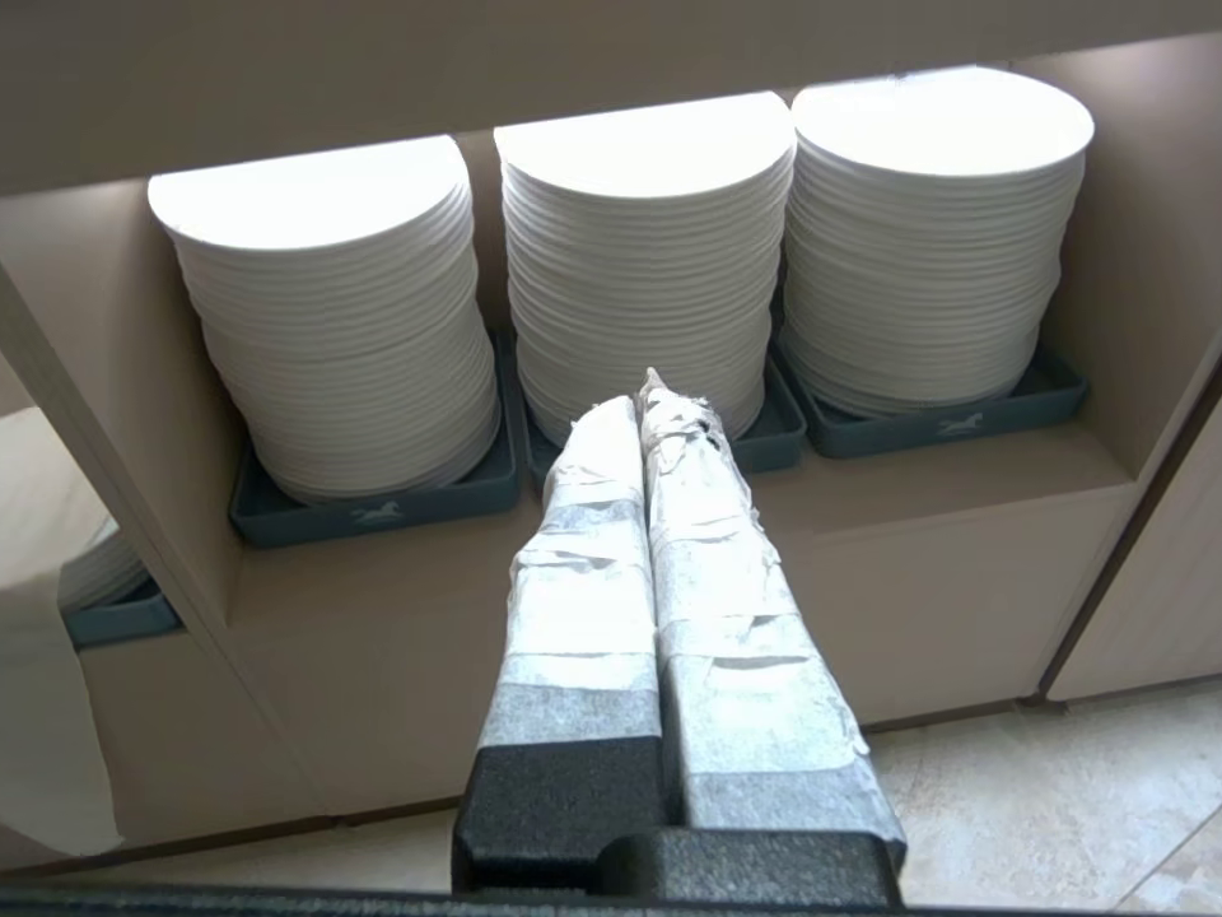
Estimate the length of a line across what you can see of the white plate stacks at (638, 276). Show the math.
Physical size ≈ 22.5 cm
Endpoints: (508, 289), (779, 263)
Apparent size = √((779 - 508)² + (289 - 263)²) = 272 px
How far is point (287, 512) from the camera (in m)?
0.708
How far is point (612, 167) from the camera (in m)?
0.600
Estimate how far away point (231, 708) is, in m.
0.752
